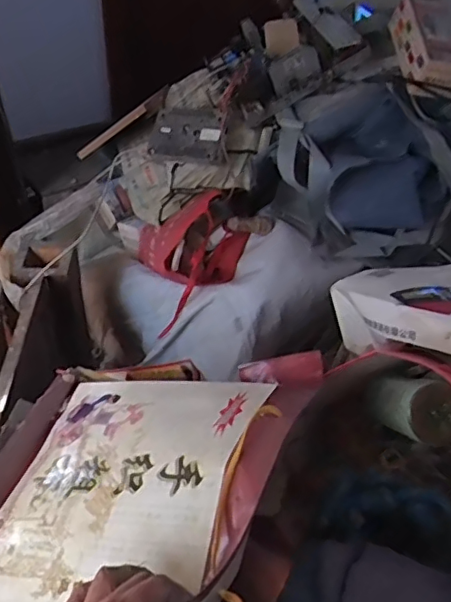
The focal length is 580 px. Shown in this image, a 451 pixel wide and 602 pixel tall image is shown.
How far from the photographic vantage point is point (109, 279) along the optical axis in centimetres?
156.4

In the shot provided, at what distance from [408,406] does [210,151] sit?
781mm

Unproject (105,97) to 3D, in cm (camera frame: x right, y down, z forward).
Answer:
(-42.3, -71.7, 205.3)

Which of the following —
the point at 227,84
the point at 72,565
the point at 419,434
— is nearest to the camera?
the point at 72,565

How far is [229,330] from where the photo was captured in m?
1.36

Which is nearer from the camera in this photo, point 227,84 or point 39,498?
point 39,498

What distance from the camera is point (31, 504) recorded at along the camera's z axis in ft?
2.03

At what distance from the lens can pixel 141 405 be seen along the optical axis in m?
0.67

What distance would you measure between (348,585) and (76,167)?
1288 mm

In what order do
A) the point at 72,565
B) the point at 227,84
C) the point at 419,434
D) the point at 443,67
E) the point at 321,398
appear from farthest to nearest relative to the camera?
the point at 227,84 > the point at 443,67 > the point at 321,398 > the point at 419,434 > the point at 72,565

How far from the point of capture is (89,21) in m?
1.86

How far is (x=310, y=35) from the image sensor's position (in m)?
1.21

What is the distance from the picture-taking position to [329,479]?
24.00 inches

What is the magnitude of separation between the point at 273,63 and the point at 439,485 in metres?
0.89

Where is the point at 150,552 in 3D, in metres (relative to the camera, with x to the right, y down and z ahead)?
(-0.066, 0.220, 0.508)

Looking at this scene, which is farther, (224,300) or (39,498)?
(224,300)

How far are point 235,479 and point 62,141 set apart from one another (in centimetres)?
114.8

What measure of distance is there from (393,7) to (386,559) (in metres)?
1.17

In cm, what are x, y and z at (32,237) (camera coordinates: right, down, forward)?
(-45.3, -14.9, 137.1)

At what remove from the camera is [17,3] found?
6.152ft

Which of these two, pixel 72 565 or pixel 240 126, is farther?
pixel 240 126

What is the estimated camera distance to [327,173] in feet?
3.83

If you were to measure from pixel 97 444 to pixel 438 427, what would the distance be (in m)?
0.37
